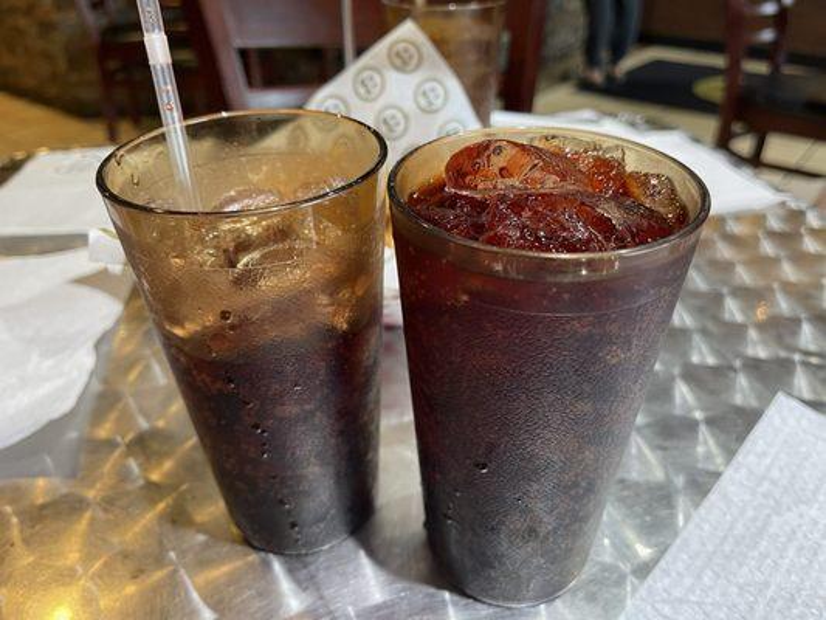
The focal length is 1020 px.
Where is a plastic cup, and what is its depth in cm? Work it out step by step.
Pixel: (529, 375)
Endpoints: (496, 603), (557, 129)
Apparent size = sqrt((557 - 496)^2 + (603 - 129)^2) = 478 px
True size ≈ 14.4 cm
Distance from the camera = focal length * true size / apparent size = 1020 * 14.4 / 478 = 30.7 cm
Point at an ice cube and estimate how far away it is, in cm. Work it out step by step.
Pixel: (509, 169)
Endpoints: (445, 168), (583, 174)
Apparent size = sqrt((583 - 445)^2 + (174 - 168)^2) = 138 px
True size ≈ 4.3 cm
Distance from the camera = focal length * true size / apparent size = 1020 * 4.3 / 138 = 31.8 cm
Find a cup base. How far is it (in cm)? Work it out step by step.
Pixel: (523, 603)
Endpoints: (459, 591), (572, 586)
Apparent size = sqrt((572 - 459)^2 + (591 - 586)^2) = 113 px
True size ≈ 4.0 cm
Distance from the camera = focal length * true size / apparent size = 1020 * 4.0 / 113 = 36.1 cm
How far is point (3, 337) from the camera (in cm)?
46.7
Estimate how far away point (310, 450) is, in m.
0.356
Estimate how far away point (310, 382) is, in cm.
33.9
